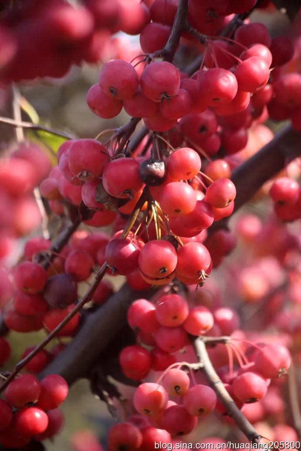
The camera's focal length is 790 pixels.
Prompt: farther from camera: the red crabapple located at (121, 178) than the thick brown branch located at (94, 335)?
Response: nope

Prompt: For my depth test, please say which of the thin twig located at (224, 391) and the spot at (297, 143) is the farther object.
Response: the spot at (297, 143)

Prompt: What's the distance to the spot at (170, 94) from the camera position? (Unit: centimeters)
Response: 19.8 centimeters

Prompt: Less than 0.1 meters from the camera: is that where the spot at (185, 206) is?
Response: nope

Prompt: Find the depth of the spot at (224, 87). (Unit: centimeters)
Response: 20.3 centimeters

